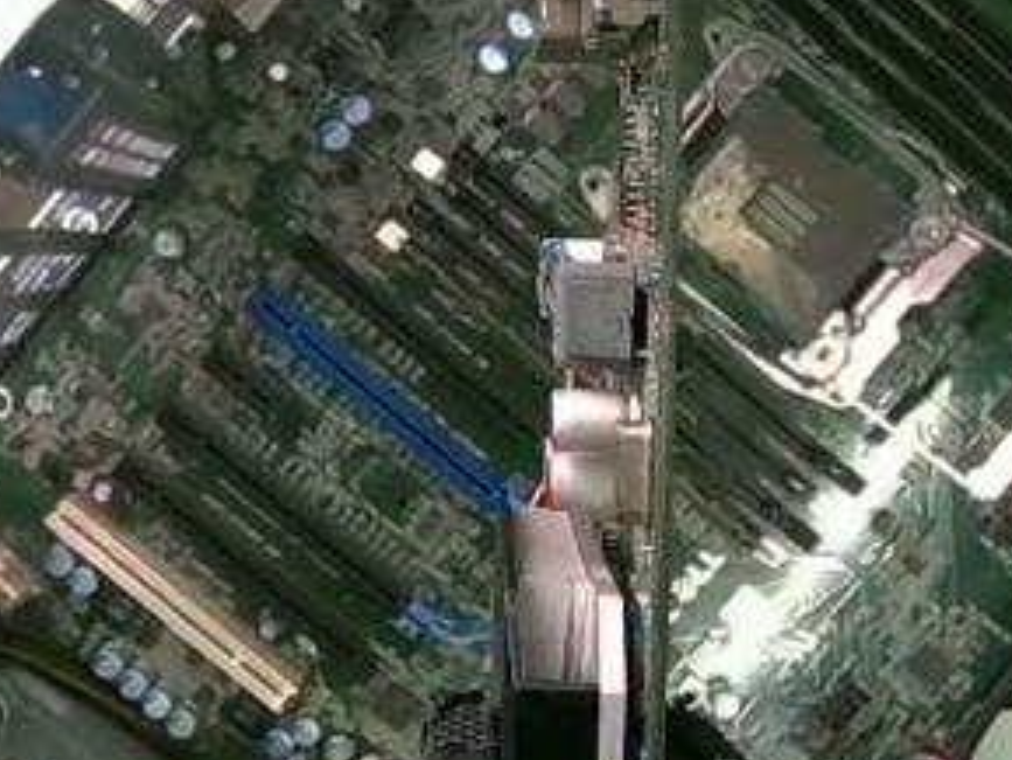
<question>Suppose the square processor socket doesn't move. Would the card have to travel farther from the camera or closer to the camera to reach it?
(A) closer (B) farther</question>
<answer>B</answer>
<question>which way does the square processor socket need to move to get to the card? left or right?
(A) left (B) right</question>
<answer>A</answer>
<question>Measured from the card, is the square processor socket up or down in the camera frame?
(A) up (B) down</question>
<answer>A</answer>
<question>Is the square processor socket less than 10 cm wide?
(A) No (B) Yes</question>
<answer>B</answer>
